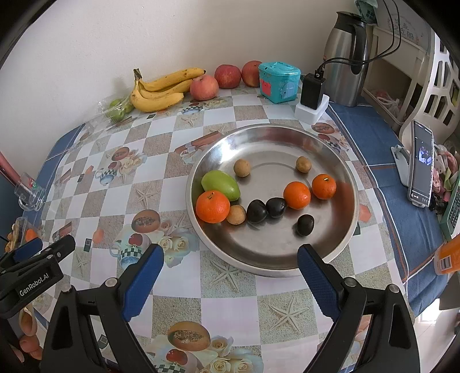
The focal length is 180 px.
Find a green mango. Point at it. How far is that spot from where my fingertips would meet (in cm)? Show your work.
Where the fingertips would meet: at (230, 245), depth ≈ 12.9 cm
Green mango: at (220, 181), depth ≈ 22.7 cm
Ahead = object depth - fingertip depth = 22.7 - 12.9 = 9.8 cm
Right of the fingertips ≈ -1.3 cm
Down from the fingertips ≈ -5.7 cm
Total distance = √(ahead² + right² + down²) = √(9.8² + (-1.3)² + (-5.7)²) = 11.4 cm
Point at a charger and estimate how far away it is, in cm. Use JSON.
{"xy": [312, 97], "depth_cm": 27.8}
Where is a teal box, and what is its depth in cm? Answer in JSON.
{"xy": [279, 82], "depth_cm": 30.8}
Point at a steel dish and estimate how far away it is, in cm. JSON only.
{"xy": [276, 141], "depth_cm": 28.3}
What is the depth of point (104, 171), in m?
0.322
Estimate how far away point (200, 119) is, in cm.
35.4
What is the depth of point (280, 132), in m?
0.274
